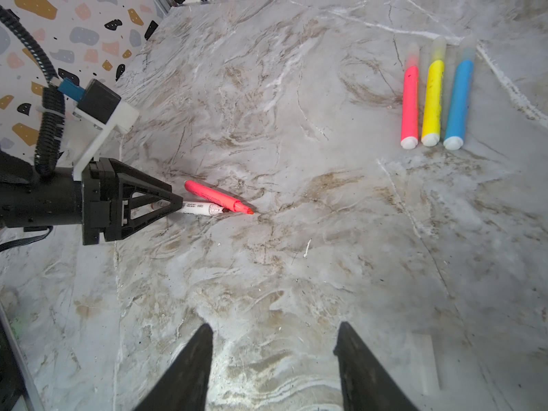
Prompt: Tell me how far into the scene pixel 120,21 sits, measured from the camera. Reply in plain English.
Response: The camera is separated from pixel 120,21 by 59.6 centimetres.

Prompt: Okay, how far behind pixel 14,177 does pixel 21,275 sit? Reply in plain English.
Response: The additional distance from the camera to pixel 21,275, beyond pixel 14,177, is 21.0 centimetres.

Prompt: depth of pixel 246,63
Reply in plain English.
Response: Along the camera's viewing axis, pixel 246,63 is 40.4 centimetres out.

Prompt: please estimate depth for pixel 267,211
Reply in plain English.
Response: In this image, the depth of pixel 267,211 is roughly 27.6 centimetres.

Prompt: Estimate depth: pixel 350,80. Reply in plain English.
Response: Along the camera's viewing axis, pixel 350,80 is 30.5 centimetres out.

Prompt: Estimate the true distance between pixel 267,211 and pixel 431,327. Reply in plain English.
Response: In the real scene, pixel 267,211 and pixel 431,327 are separated by 18.2 centimetres, point to point.

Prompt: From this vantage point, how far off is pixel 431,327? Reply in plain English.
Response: The range from the camera to pixel 431,327 is 18.3 centimetres.

